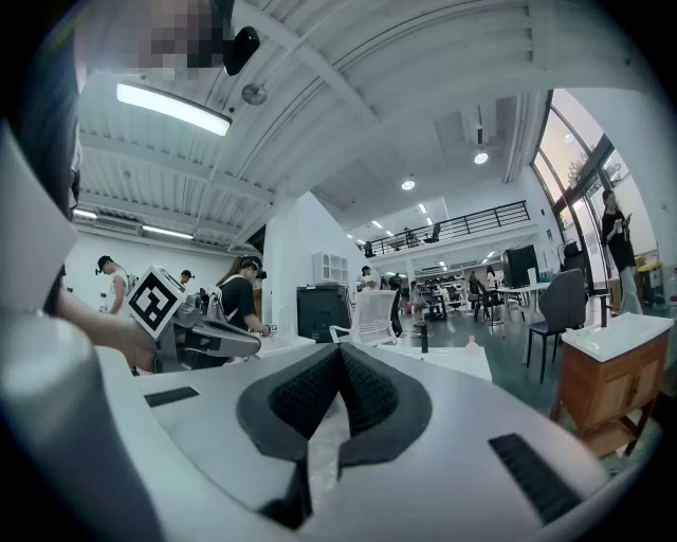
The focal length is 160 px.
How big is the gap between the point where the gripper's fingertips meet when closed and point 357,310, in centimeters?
126.1

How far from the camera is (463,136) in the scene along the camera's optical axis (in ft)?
11.298

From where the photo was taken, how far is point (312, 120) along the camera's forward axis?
4.377ft

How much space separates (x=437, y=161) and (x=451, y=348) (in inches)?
252.86

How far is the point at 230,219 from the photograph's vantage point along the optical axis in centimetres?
314.4

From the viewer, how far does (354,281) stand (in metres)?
4.460

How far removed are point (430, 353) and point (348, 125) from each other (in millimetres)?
2163

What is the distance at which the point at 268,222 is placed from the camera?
2.892 m

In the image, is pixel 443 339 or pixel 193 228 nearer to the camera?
pixel 443 339

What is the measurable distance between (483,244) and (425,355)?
234.10 inches

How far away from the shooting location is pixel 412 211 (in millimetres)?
6497

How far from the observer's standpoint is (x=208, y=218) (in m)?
2.963

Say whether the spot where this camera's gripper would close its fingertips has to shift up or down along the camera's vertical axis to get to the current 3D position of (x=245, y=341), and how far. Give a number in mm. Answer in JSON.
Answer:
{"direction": "down", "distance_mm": 53}

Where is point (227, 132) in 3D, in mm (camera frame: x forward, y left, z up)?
(1238, 1231, 1466)

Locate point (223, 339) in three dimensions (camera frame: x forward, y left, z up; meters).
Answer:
(0.174, 0.153, -0.096)

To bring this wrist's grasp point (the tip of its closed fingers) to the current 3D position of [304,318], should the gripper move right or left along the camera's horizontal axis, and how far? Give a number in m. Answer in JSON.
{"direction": "left", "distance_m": 0.449}

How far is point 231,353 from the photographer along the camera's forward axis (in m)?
0.181

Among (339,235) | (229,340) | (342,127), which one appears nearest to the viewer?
(229,340)

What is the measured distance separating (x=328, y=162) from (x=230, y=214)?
2531mm

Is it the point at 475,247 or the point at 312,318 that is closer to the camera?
the point at 312,318

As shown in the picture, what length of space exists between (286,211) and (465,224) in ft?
20.054

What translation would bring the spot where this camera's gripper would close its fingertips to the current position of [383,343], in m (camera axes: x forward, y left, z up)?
(1.229, -0.396, -0.641)

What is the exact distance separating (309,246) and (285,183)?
1532 millimetres

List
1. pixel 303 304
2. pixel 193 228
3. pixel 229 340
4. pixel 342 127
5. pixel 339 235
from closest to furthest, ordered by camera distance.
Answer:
pixel 229 340
pixel 342 127
pixel 303 304
pixel 193 228
pixel 339 235

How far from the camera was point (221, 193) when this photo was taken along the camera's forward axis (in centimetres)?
226.0

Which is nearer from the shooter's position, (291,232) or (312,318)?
(312,318)

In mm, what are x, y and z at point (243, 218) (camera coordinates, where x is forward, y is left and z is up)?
(3148, 2116, 1049)
